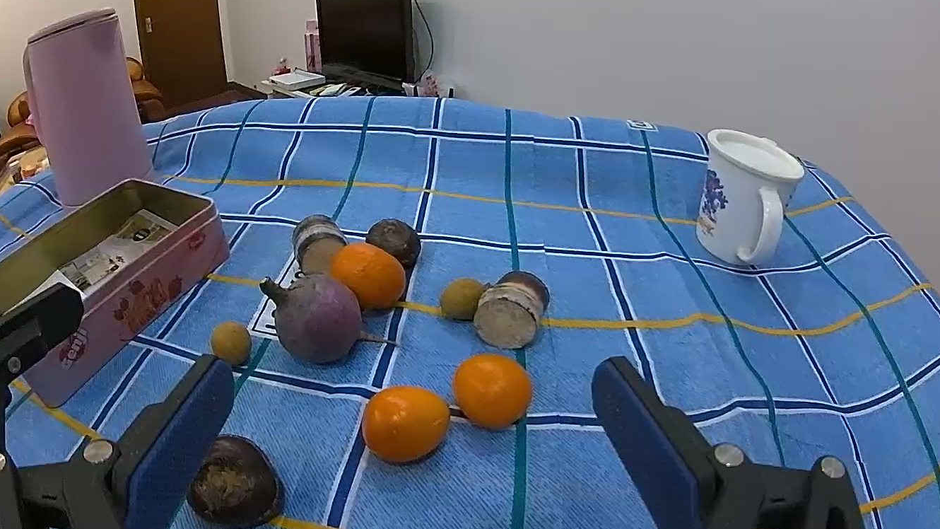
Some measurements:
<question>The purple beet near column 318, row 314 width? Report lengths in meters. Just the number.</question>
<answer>0.047</answer>
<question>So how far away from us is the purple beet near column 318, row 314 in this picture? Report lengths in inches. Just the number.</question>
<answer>8.6</answer>
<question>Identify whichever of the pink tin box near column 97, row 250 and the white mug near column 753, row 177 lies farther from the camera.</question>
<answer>pink tin box</answer>
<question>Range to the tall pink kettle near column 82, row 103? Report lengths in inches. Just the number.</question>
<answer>14.1</answer>
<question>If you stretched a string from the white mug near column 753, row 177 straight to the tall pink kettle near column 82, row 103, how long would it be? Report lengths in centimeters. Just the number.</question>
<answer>64.6</answer>
